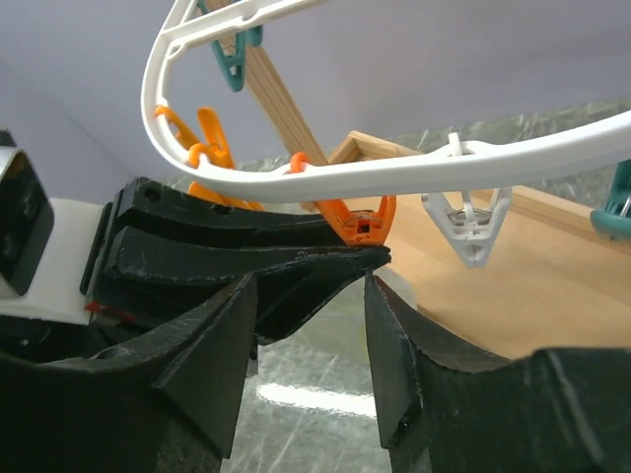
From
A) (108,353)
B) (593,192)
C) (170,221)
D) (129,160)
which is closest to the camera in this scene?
(108,353)

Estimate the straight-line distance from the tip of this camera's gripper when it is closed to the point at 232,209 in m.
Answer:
0.064

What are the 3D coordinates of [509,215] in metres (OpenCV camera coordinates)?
(0.272, -0.028, 0.563)

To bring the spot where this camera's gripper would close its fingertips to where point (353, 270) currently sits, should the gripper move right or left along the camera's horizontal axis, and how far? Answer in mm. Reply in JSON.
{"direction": "right", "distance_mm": 20}

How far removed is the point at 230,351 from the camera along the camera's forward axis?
0.108m

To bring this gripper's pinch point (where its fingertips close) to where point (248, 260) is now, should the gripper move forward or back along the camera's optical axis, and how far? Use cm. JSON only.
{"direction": "forward", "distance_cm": 2.5}

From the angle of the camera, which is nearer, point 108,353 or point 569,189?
point 108,353

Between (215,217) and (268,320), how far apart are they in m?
0.061

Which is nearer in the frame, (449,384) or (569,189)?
(449,384)

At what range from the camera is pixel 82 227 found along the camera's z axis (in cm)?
17.3

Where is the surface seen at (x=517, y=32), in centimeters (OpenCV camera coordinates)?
(28.1, -29.3, 55.4)

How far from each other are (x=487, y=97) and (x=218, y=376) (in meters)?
0.689

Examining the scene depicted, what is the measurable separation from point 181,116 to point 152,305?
774 millimetres

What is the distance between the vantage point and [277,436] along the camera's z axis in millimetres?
535

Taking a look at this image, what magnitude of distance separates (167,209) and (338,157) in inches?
22.57

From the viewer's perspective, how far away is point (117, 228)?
168 millimetres

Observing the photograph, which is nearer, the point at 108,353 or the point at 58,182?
the point at 108,353

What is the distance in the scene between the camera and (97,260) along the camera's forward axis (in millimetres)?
166

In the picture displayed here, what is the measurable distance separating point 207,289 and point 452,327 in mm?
418

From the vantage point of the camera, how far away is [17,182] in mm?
139

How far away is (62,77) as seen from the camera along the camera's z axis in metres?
0.815

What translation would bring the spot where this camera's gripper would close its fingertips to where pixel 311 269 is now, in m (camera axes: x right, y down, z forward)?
(0.000, -0.002, 0.035)

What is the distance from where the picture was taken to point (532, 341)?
0.463 m

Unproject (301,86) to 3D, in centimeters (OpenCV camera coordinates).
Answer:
(-4.0, -27.3, 71.3)

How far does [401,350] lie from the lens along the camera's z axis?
7.9 centimetres

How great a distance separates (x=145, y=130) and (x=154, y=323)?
870 millimetres

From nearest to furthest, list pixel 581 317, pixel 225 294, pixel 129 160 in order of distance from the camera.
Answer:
pixel 225 294
pixel 581 317
pixel 129 160
